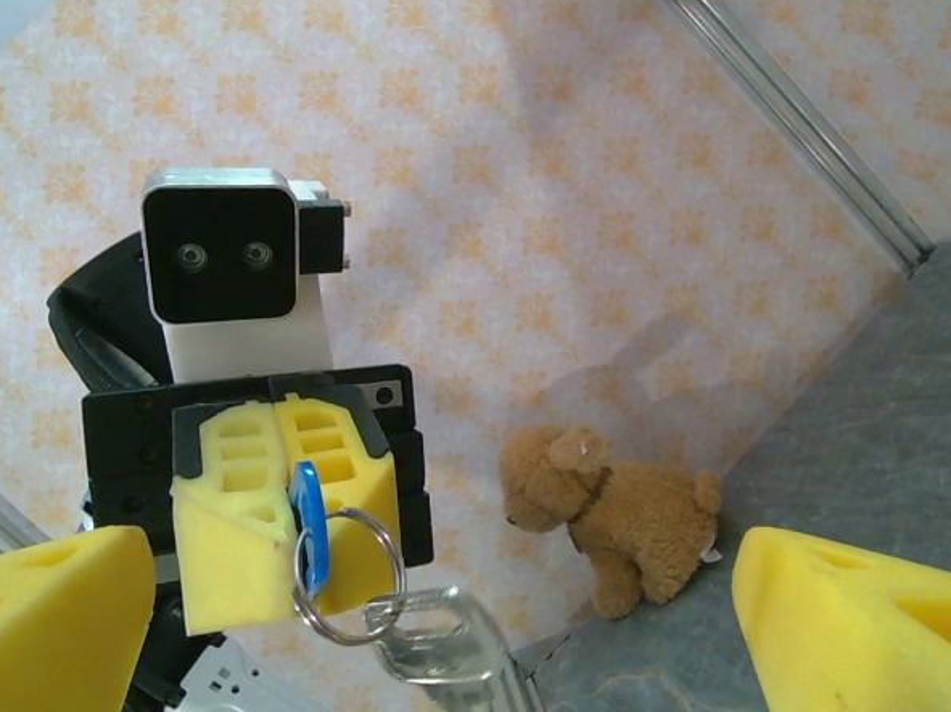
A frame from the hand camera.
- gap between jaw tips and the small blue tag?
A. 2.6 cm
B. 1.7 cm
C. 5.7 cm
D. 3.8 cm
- D. 3.8 cm
